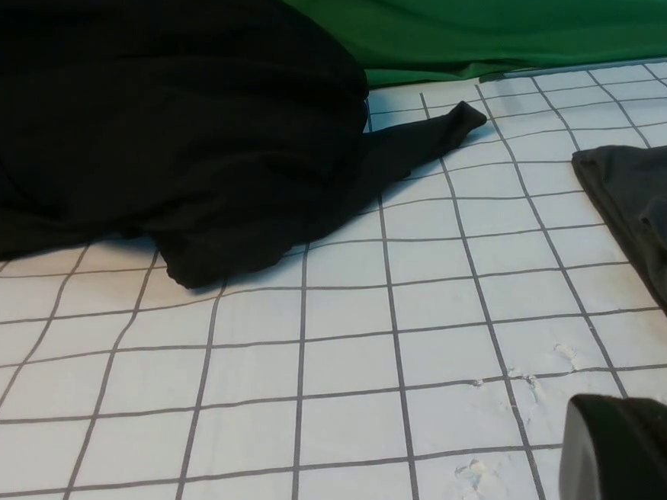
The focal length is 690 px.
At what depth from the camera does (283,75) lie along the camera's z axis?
1.453 ft

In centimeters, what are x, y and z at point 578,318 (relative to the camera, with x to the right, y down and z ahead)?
(12.2, 3.4, 34.0)

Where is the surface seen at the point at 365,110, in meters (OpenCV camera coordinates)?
(0.024, -0.103, 0.510)

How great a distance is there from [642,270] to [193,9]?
0.315 m

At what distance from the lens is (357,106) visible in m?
0.497

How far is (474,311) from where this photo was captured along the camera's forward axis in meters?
0.353

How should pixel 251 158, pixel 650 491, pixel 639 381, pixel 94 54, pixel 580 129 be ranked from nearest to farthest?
pixel 650 491, pixel 639 381, pixel 251 158, pixel 94 54, pixel 580 129

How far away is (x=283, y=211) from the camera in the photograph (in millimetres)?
396

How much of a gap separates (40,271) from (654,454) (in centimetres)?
40.4

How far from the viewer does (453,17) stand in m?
0.598

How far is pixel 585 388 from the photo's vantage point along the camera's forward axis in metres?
0.301

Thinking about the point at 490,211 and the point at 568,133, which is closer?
the point at 490,211

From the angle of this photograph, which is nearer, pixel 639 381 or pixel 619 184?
pixel 639 381

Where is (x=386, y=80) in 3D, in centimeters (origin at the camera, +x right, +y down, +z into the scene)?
(4.7, -15.3, 62.1)

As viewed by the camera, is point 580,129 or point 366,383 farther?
point 580,129

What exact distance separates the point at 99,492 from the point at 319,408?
0.317ft

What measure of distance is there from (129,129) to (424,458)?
24.6 centimetres

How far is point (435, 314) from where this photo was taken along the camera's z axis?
0.355 m

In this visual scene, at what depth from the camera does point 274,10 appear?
46.7 centimetres

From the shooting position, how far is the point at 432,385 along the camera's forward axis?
0.313 metres

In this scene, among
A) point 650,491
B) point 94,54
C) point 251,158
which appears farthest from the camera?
point 94,54

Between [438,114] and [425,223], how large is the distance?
0.163 meters

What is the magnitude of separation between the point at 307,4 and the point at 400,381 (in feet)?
1.283
